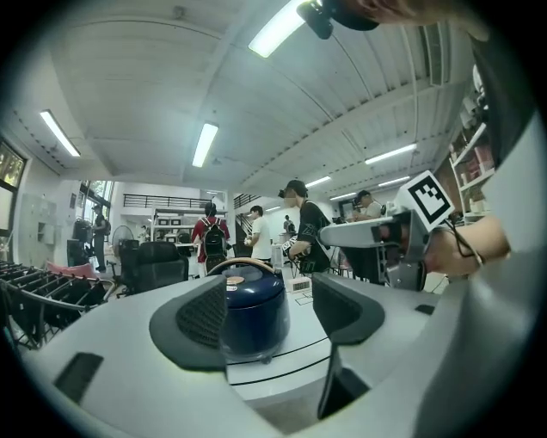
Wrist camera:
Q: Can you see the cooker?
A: yes
